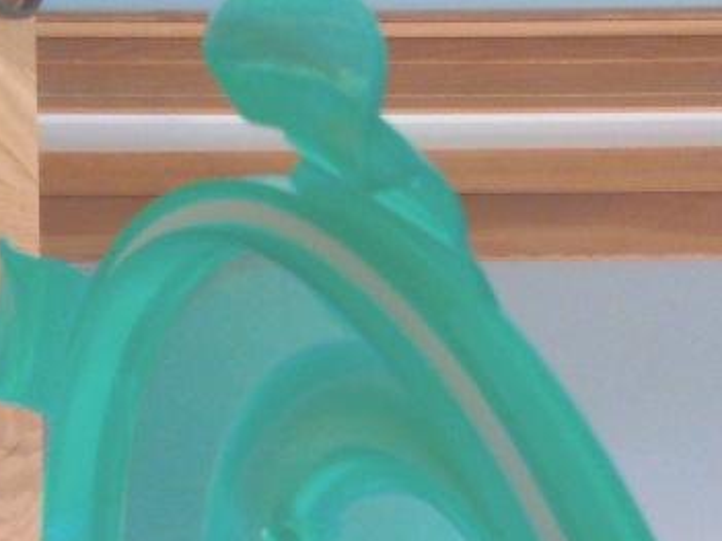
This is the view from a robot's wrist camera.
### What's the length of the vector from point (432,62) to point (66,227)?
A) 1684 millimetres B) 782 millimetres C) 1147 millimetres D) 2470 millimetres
B) 782 millimetres

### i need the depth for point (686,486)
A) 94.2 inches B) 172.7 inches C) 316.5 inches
A) 94.2 inches

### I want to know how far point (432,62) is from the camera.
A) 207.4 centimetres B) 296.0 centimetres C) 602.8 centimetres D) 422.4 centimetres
A) 207.4 centimetres

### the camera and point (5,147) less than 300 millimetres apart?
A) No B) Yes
A) No

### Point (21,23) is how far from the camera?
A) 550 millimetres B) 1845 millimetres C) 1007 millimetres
A) 550 millimetres

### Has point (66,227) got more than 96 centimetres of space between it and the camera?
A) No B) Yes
B) Yes

